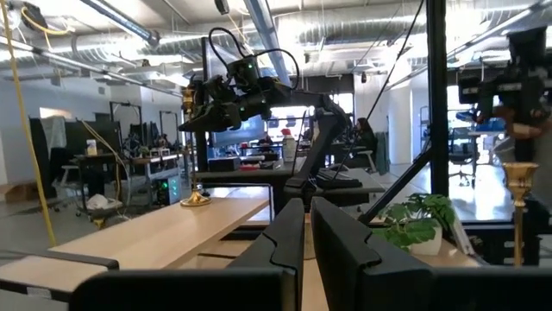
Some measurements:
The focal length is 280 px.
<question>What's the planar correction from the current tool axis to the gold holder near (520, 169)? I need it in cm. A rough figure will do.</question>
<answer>The gripper should go 24 centimetres to the right and 5 centimetres down.</answer>
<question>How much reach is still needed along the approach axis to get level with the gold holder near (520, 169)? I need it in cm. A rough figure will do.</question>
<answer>17 centimetres.</answer>
